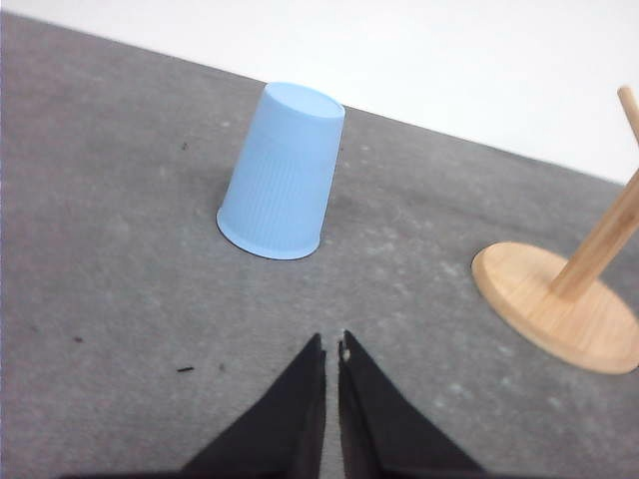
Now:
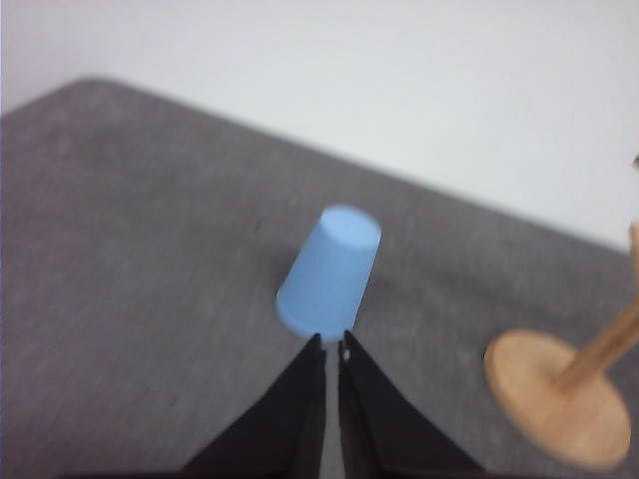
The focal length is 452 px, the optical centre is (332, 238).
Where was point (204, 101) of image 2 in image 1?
[103, 25]
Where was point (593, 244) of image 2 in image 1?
[551, 167]
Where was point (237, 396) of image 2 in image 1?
[173, 330]
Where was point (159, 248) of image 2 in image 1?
[48, 167]
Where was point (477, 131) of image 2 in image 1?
[426, 46]
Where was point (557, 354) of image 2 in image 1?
[548, 261]
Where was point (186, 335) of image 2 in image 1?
[92, 263]
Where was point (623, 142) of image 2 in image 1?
[576, 50]
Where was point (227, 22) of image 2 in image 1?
out of view
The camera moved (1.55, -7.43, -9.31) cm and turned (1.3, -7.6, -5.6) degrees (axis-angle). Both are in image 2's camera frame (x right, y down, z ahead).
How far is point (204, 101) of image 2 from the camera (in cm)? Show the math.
Match in image 1: (103, 25)
Lens distortion: small
With the camera's turn undone = (103, 25) rotated by (-1.3, 7.6, 5.6) degrees = (195, 31)
Disparity in y = 31 − 101 = -70 px
Pixels from centre = 31 − 238 = -207 px
Depth = (focal length × move down − pixels from centre × move ahead) ÷ disparity = (452 × (-7.43) − (-207) × (-9.31)) ÷ (-70) = (-3358.36 − 1927.17) ÷ (-70) = -5285.53 ÷ (-70) = 75.5 cm
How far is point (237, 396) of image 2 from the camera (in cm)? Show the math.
Match in image 1: (173, 330)
Lens distortion: small
With the camera's turn undone = (173, 330) rotated by (-1.3, 7.6, 5.6) degrees = (229, 324)
Disparity in y = 324 − 396 = -72 px
Pixels from centre = 324 − 238 = 86 px
Depth = (focal length × move down − pixels from centre × move ahead) ÷ disparity = (452 × (-7.43) − 86 × (-9.31)) ÷ (-72) = (-3358.36 − (-800.66)) ÷ (-72) = -2557.7 ÷ (-72) = 35.5 cm
